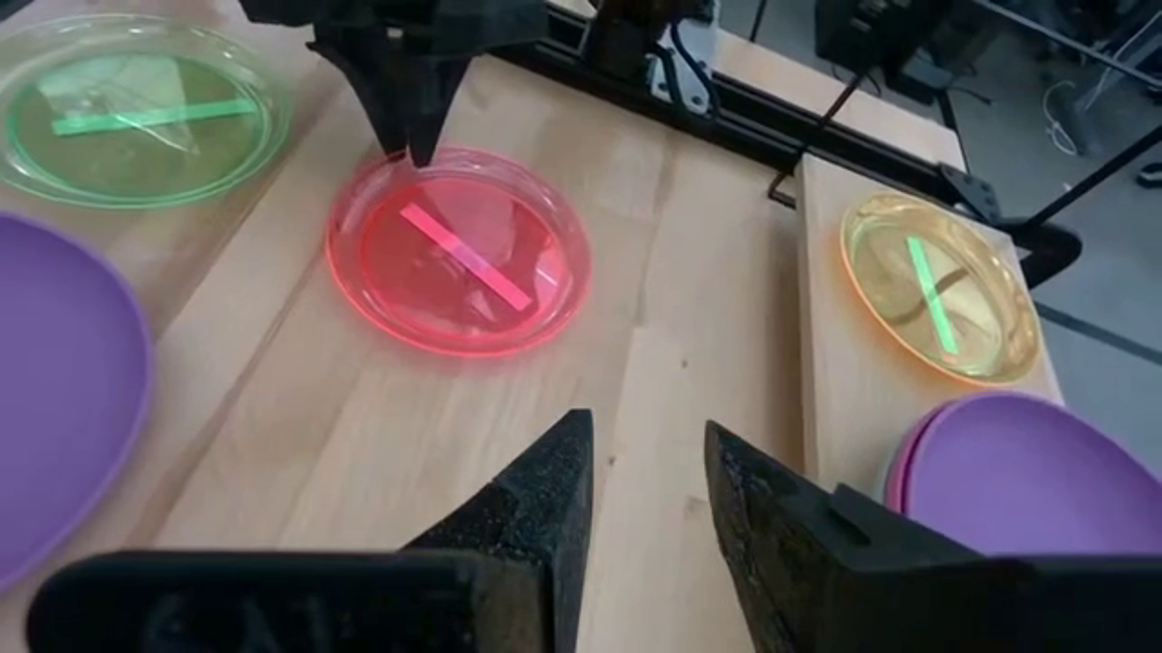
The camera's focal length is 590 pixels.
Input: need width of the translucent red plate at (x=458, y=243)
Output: 15.7 cm
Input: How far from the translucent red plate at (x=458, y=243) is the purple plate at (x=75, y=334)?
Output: 18.9 cm
